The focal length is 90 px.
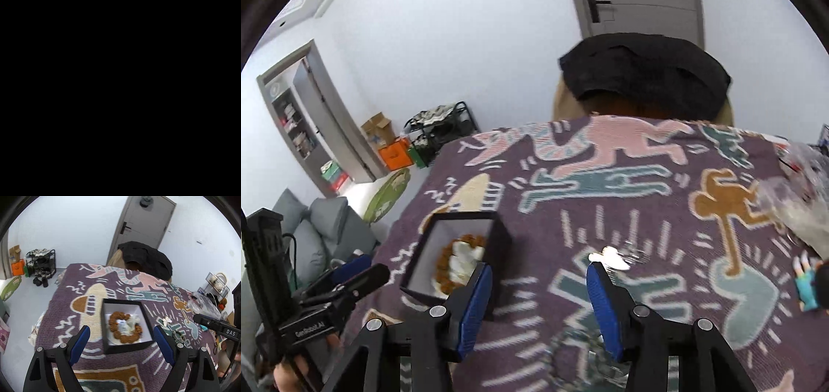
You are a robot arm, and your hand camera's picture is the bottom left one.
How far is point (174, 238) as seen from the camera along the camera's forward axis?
43.21 inches

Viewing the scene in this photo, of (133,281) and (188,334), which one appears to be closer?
(188,334)

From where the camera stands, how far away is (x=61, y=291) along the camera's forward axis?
25.5 cm

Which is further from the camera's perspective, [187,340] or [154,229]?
[154,229]

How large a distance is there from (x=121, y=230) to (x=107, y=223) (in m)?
0.271

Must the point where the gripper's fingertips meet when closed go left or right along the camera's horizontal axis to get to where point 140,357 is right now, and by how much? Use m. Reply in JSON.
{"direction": "right", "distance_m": 0.046}

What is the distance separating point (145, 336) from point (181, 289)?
1.830 ft

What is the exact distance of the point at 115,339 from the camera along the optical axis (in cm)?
19.1

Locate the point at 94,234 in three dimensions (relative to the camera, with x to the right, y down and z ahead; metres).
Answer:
(-0.449, -1.090, 1.196)

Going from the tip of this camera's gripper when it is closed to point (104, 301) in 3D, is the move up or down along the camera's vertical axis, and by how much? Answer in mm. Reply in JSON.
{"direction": "up", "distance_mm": 32}

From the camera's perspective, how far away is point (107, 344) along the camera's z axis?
0.143m

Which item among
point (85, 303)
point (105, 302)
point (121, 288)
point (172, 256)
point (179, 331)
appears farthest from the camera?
point (172, 256)

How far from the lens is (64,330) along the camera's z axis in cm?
18.1

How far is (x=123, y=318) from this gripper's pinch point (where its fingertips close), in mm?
112

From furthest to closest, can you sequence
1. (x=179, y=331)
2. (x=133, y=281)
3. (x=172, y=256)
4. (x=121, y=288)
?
(x=172, y=256) → (x=133, y=281) → (x=121, y=288) → (x=179, y=331)

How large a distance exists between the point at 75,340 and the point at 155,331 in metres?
0.093

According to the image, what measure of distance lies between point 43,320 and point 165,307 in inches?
16.84

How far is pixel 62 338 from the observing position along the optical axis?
6.58 inches

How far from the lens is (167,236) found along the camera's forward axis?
4.109ft

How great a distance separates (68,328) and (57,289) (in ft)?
0.494

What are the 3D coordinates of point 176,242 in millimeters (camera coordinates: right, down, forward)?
(885, -934, 1066)

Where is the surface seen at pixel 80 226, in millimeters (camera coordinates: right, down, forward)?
(-666, -1197, 1026)

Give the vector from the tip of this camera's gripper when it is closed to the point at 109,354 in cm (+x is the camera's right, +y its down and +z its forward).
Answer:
(-2.6, 8.4, 4.9)

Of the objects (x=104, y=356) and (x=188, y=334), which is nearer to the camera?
(x=104, y=356)

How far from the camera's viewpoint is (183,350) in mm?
60

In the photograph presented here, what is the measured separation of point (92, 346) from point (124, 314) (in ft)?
0.407

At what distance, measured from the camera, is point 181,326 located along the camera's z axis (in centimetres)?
31.2
